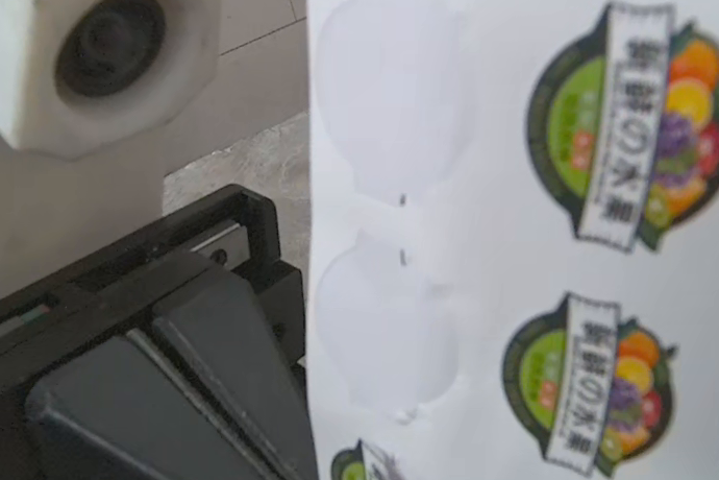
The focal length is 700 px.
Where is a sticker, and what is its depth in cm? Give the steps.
Pixel: (634, 98)
Opposite edges: (572, 218), (696, 30)
Apparent size = √((696 − 572)² + (218 − 30)²) = 225 px
Actual size ≈ 2.0 cm
Depth = focal length × actual size / apparent size = 700 × 2.0 / 225 = 6.2 cm
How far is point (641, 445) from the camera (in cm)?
7.5
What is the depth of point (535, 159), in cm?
7.1
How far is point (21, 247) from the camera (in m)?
0.140
